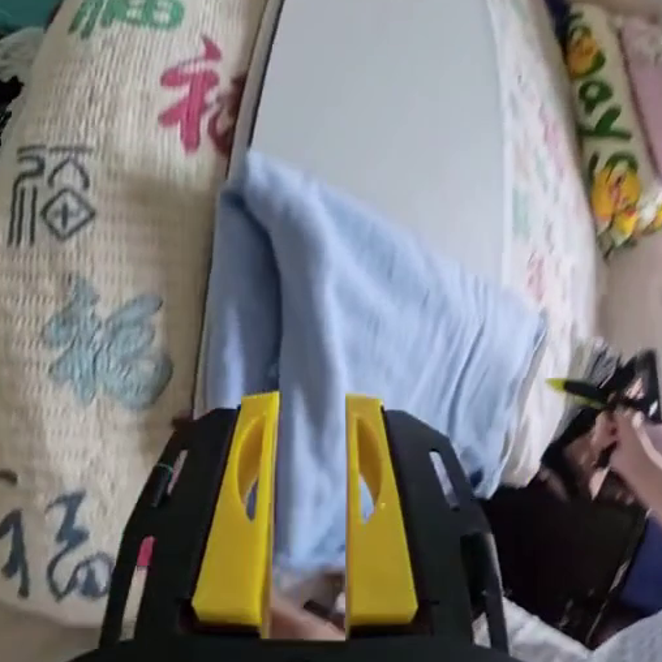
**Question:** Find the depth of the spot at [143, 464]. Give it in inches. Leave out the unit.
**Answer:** 8.3

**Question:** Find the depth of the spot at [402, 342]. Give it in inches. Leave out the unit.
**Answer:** 13.1

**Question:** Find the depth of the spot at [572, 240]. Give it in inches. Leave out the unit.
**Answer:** 36.6

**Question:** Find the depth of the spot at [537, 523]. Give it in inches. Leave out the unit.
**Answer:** 39.5

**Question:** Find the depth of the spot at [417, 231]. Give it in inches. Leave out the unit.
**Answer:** 14.7

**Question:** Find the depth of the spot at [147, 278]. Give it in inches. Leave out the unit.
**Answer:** 8.5

